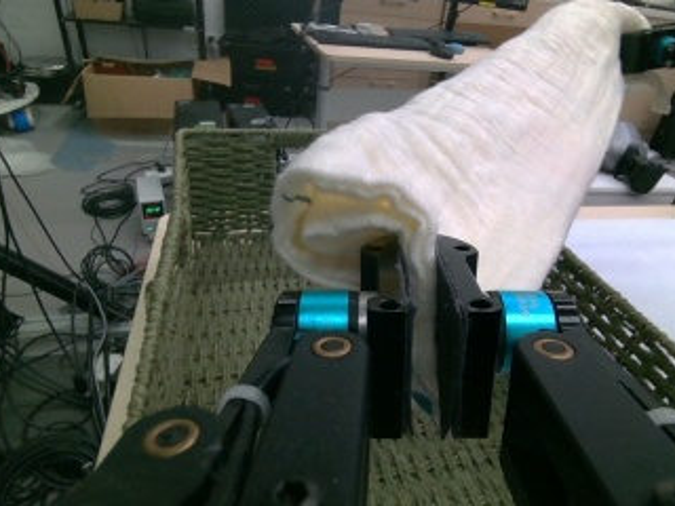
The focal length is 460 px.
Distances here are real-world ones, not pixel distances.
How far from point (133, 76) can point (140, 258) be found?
115.0cm

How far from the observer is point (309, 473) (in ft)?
0.16

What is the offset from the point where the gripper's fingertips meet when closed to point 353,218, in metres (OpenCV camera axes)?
(-0.013, -0.016, 0.003)

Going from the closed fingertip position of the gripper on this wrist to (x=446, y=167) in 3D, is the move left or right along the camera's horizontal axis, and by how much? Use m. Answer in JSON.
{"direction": "right", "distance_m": 0.019}

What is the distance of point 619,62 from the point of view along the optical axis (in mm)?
264

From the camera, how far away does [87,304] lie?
4.099 ft

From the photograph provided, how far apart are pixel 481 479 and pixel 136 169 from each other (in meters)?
2.17

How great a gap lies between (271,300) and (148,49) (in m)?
2.98

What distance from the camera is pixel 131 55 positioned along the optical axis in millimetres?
2876

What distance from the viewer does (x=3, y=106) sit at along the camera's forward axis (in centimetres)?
223.7

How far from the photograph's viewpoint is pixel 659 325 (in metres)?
0.43

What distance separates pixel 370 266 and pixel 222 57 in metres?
2.90

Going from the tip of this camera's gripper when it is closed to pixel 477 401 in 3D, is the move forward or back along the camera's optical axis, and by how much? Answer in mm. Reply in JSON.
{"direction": "back", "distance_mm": 33}

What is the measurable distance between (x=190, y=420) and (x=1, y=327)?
4.439 ft

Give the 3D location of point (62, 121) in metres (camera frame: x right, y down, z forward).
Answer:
(-1.456, -0.701, 2.525)

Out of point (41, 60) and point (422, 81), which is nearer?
point (422, 81)

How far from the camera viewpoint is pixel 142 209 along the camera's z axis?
5.164ft

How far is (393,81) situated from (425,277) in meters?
2.15

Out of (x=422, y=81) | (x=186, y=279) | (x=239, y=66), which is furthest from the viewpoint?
(x=239, y=66)

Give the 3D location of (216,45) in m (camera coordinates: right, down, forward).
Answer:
(-0.711, -1.228, 2.751)

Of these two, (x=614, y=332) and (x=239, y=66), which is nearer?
(x=614, y=332)

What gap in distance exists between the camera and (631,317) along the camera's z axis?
0.795 feet

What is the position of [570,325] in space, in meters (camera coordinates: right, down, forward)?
(0.041, 0.013, 0.077)

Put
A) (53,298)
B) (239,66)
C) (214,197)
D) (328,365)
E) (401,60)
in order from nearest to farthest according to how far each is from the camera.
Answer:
1. (328,365)
2. (214,197)
3. (53,298)
4. (401,60)
5. (239,66)

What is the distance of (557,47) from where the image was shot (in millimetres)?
230

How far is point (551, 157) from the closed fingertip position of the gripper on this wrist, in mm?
116

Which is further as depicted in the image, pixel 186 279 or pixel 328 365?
pixel 186 279
